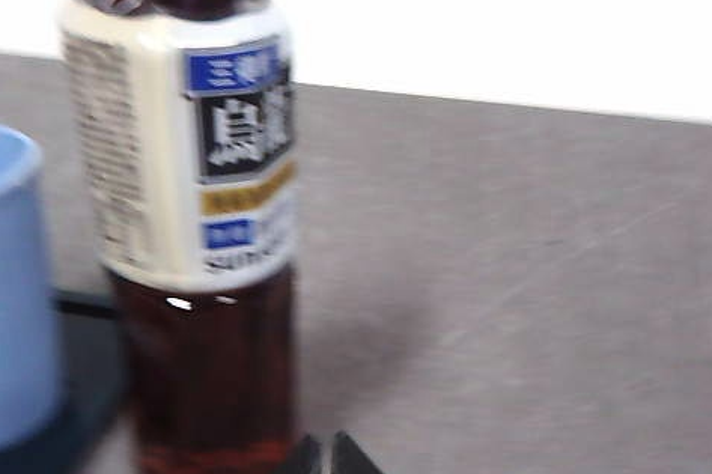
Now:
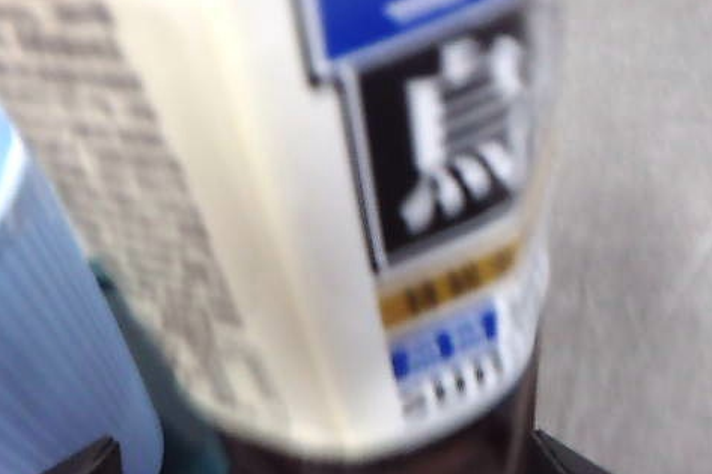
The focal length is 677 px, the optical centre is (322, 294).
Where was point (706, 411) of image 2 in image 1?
[425, 420]
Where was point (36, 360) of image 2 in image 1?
[7, 274]
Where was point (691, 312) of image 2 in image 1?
[431, 370]
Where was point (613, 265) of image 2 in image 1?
[391, 341]
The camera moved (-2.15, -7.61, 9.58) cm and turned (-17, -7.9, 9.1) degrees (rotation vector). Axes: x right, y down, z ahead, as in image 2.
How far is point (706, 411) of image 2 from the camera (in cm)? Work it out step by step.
Match in image 1: (425, 420)
Lens distortion: small
Corrected for the turn = (425, 420) rotated by (17, 7.9, -9.1) degrees = (525, 193)
Shift in y = 193 - 411 = -218 px
Pixels from centre = 193 - 294 = -101 px
Depth = (focal length · move down - pixels from centre · move ahead) / shift = (677 · (-7.61) - (-101) · 9.58) / (-218) = (-5151.97 - (-967.58)) / (-218) = -4184.39 / (-218) = 19.2 cm
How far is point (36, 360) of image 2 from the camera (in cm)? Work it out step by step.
Match in image 1: (7, 274)
Lens distortion: small
Corrected for the turn = (7, 274) rotated by (17, 7.9, -9.1) degrees = (89, 116)
Shift in y = 116 - 360 = -244 px
Pixels from centre = 116 - 294 = -178 px
Depth = (focal length · move down - pixels from centre · move ahead) / shift = (677 · (-7.61) - (-178) · 9.58) / (-244) = (-5151.97 - (-1705.24)) / (-244) = -3446.73 / (-244) = 14.1 cm
